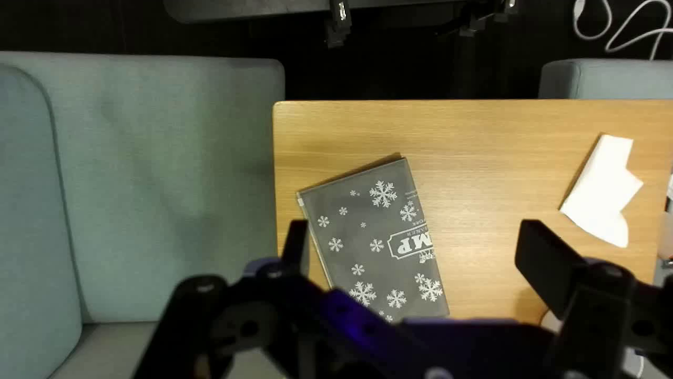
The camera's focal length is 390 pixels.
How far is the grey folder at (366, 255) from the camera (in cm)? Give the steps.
True size: about 17.6 cm
Endpoints: (324, 269), (429, 235)
Size in pixels = sqrt((429 - 324)^2 + (269 - 235)^2) = 110 px
Depth = focal length * true size / size in pixels = 390 * 17.6 / 110 = 62.4 cm
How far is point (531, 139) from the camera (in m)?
0.612
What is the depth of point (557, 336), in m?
0.080
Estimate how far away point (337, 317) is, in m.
0.088
